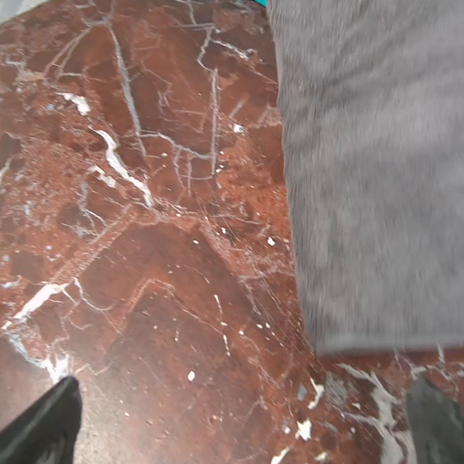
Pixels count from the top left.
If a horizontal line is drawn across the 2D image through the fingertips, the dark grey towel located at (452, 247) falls above it.
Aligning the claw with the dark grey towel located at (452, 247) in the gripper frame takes 163 millimeters right and 49 millimeters down.
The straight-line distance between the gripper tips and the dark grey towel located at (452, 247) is 223 millimeters.
